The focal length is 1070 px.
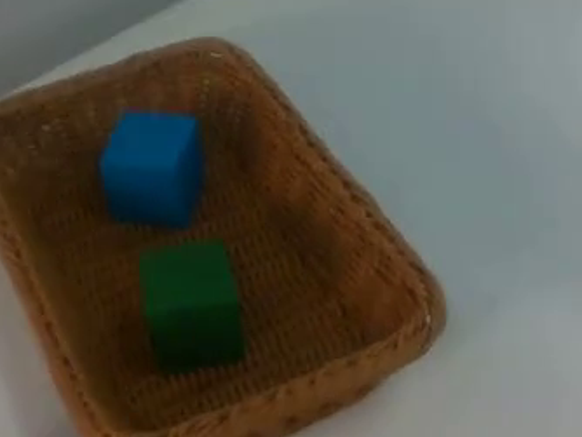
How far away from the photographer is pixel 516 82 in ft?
2.518

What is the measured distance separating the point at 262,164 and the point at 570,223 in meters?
0.191

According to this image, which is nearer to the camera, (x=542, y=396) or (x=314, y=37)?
(x=542, y=396)

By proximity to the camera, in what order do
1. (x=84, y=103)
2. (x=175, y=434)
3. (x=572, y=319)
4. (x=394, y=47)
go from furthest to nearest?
(x=394, y=47)
(x=84, y=103)
(x=572, y=319)
(x=175, y=434)

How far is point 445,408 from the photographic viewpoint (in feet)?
1.895

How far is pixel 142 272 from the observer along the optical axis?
1.856 ft

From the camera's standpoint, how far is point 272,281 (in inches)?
24.70

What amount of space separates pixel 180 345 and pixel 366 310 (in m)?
0.106

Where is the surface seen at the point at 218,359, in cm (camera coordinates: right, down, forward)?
(-3.9, 7.7, 57.9)

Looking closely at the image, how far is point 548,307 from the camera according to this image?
0.624m

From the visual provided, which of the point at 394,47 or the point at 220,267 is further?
the point at 394,47

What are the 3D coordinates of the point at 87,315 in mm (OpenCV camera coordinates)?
(-118, 57, 613)

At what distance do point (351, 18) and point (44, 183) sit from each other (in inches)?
11.17

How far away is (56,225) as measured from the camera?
2.182 feet

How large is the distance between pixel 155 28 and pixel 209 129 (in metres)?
0.152

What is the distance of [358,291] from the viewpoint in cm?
59.8

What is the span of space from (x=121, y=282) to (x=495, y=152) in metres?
0.263

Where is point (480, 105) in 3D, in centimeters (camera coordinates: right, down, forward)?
(12.9, -7.8, 75.2)

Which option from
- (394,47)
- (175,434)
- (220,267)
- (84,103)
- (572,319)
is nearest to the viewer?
(175,434)

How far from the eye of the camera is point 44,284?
564 millimetres

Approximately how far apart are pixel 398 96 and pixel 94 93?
0.709 ft

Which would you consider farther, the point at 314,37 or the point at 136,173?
the point at 314,37

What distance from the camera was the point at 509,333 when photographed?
24.07 inches
